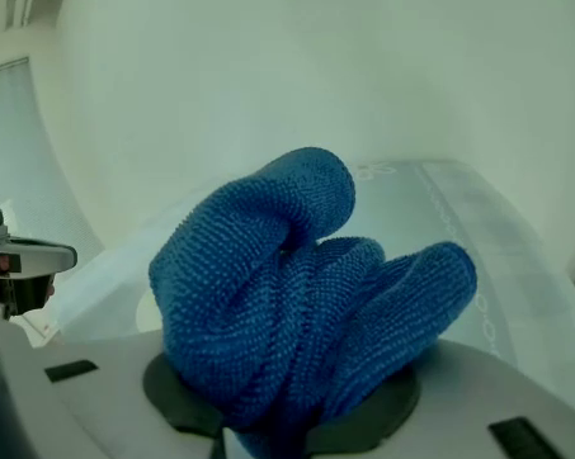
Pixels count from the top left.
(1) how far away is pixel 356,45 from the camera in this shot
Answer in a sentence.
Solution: The camera sees pixel 356,45 at a depth of 31.2 cm.
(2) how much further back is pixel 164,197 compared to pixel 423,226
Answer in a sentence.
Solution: The depth offset of pixel 164,197 relative to pixel 423,226 is 61.6 cm.
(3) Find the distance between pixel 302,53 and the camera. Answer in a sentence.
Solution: The depth of pixel 302,53 is 36.4 cm.
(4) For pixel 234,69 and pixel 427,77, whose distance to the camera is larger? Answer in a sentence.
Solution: Checking pixel 234,69 against pixel 427,77, the farther from the camera turns out to be pixel 234,69.
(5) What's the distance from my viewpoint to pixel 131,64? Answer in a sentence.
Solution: In camera coordinates, pixel 131,64 has a depth of 50.2 cm.
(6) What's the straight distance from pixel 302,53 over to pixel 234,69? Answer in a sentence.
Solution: Pixel 302,53 and pixel 234,69 sit about 21.3 cm from each other.
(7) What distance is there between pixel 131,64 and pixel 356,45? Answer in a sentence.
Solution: Pixel 356,45 lies at a distance from pixel 131,64 of about 89.9 cm.
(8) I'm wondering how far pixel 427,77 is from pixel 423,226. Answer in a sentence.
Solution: distance from pixel 423,226 to pixel 427,77 is roughly 35.8 cm
